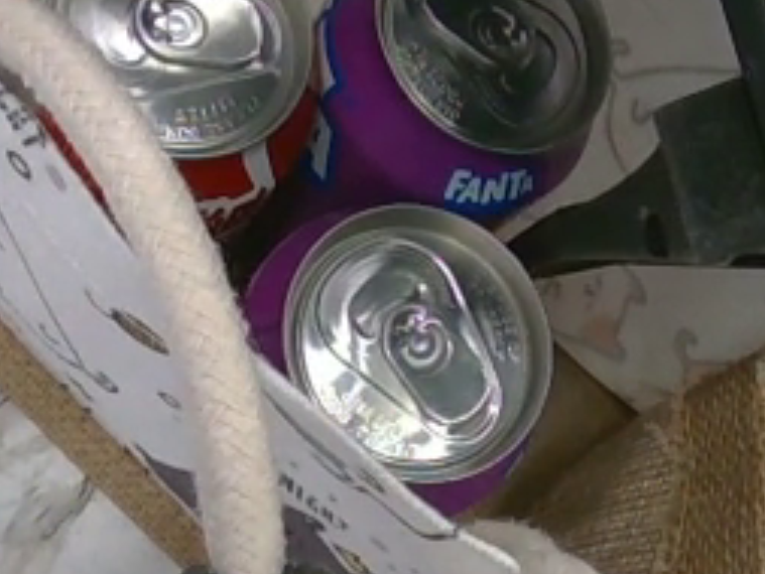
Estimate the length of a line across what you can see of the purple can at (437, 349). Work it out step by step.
True span ≈ 5.9 cm
Opposite edges: (300, 229), (530, 430)
Span in pixels = √((530 - 300)² + (430 - 229)²) = 305 px
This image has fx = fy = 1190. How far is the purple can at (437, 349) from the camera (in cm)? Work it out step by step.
Depth = focal length · true span / span in pixels = 1190 · 5.9 / 305 = 23.0 cm
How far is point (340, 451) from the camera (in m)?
0.184
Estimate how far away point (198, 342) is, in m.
0.139
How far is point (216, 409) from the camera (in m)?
0.138
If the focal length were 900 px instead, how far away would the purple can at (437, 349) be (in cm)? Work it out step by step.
Depth = focal length · true span / span in pixels = 900 · 5.9 / 305 = 17.4 cm
